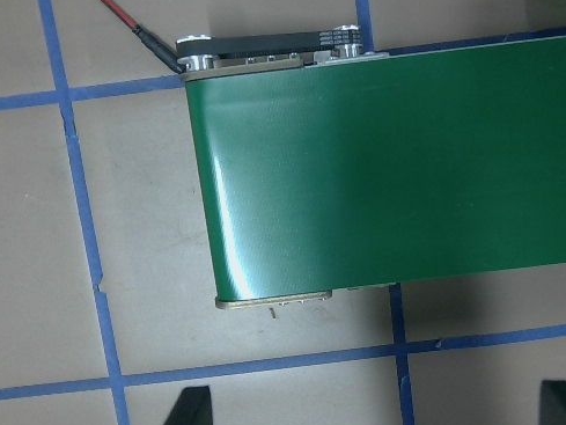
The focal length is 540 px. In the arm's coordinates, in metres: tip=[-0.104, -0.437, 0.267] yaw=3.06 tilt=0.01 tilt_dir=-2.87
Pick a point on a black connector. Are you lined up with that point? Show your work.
Black connector: at (162, 52)
Going straight down, the gripper lands at: (346, 255)
Offset right in the picture ≈ -0.134 m
Offset up in the picture ≈ 0.148 m
Picture right, in the arm's axes = (cos(yaw), sin(yaw)) = (cos(3.06), sin(3.06)) = (-0.997, 0.082)
Picture up, in the arm's axes = (-sin(yaw), cos(yaw)) = (-0.082, -0.997)
Move = offset right * picture right + offset up * picture up = -0.134 * (-0.997, 0.082) + 0.148 * (-0.082, -0.997) = (0.121, -0.159) m
Target = tip + move = (-0.104, -0.437) + (0.121, -0.159) = (0.017, -0.596) m
Distance to move = sqrt(0.121^2 + (-0.159)^2) = 0.200 m
Lined up (within 0.02 m)? 0.200 >= 0.02, so no
